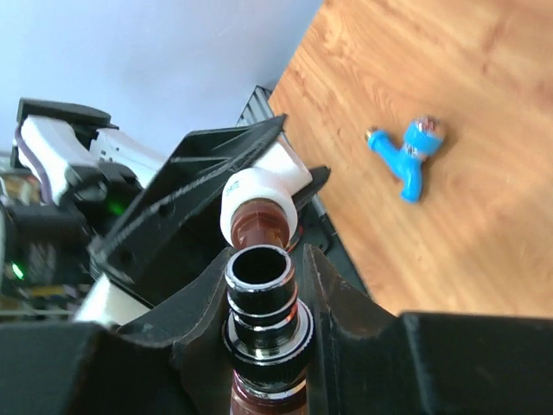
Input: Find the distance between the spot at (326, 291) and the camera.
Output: 91mm
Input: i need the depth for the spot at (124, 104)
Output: 693mm
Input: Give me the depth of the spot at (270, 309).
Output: 89mm
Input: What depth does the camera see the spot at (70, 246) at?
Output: 253mm
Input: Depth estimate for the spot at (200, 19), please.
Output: 624mm
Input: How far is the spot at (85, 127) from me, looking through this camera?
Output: 514mm
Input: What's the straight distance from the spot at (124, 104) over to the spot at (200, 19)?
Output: 212mm
